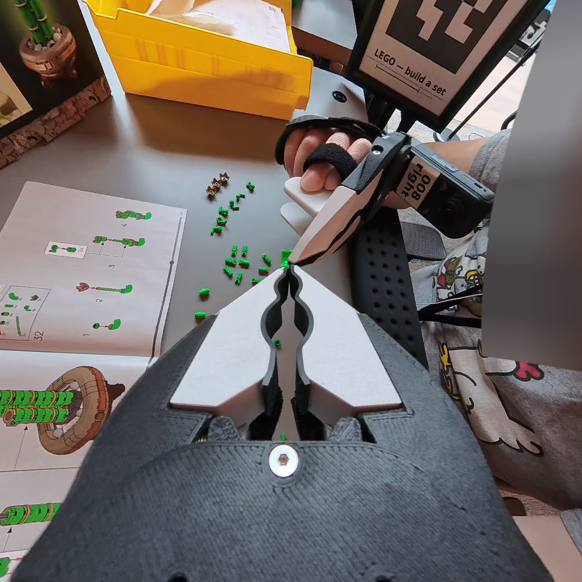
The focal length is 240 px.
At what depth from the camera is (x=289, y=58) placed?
35.1 centimetres

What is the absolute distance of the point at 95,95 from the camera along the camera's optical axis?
1.111ft

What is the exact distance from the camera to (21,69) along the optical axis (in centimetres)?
25.6

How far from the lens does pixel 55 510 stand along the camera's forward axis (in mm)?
200

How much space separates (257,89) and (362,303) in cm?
37.3

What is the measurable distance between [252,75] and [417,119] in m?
0.38

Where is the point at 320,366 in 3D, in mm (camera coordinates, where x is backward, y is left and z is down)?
(-75, -9, 23)

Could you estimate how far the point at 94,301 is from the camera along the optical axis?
0.26 metres

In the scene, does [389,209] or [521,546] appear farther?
[389,209]

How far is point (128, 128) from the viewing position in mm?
350

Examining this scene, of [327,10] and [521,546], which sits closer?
[521,546]

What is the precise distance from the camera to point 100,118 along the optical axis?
1.123 ft

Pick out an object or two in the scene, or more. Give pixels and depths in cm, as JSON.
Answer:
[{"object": "grey tabletop", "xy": [157, 151], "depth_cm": 35.0}]

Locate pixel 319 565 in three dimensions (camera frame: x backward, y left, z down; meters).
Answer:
(-0.038, -0.005, 0.043)

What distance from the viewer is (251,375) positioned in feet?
0.24

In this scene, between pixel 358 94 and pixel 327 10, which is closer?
pixel 358 94

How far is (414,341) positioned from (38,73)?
1.803 ft
